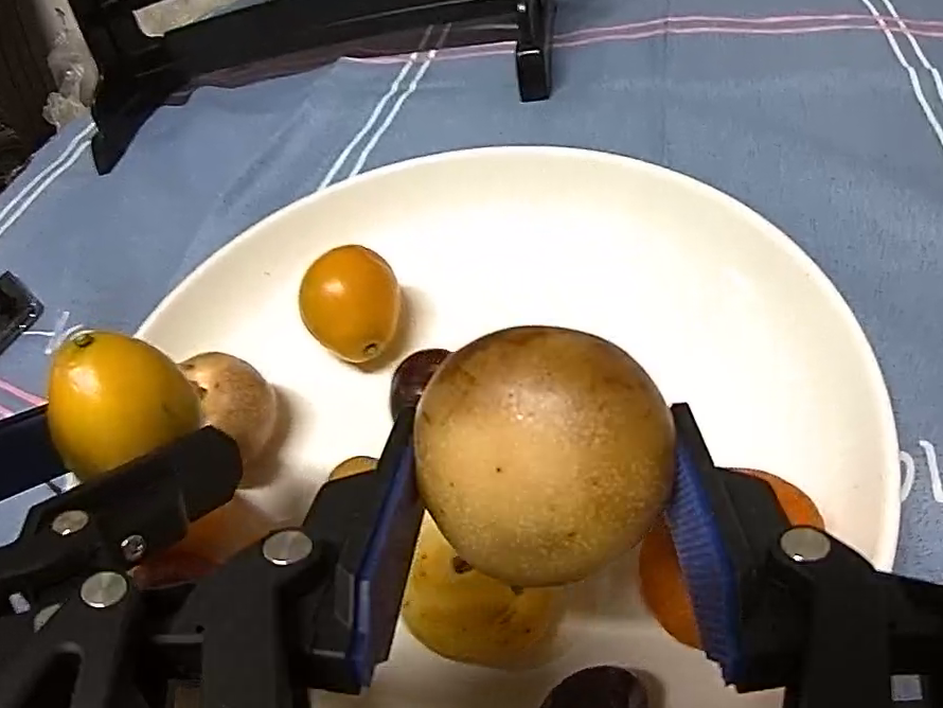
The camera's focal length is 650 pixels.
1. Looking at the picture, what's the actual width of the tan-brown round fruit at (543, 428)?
4.1 centimetres
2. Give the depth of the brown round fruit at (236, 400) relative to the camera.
18.6 centimetres
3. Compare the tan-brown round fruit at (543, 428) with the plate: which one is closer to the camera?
the tan-brown round fruit
